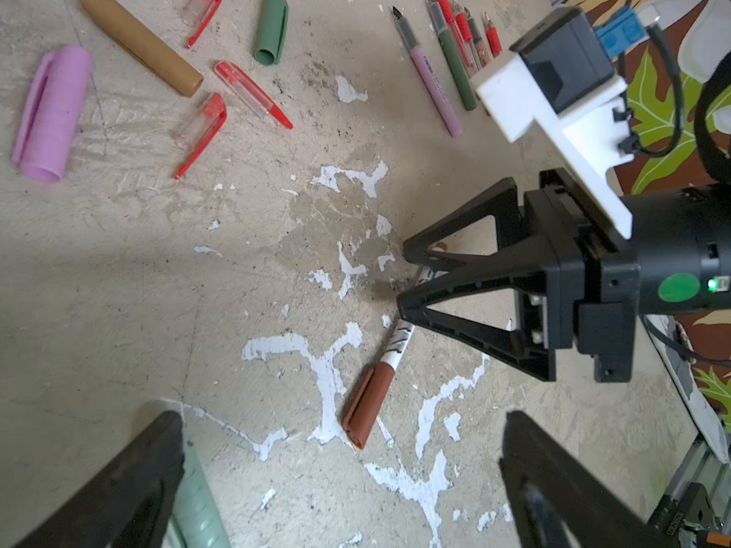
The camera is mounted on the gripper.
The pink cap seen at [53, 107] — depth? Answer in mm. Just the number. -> 144
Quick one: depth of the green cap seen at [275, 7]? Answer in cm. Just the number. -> 23.2
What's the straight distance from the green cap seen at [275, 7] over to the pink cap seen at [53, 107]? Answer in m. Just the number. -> 0.144
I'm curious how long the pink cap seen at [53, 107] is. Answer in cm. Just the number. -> 5.7
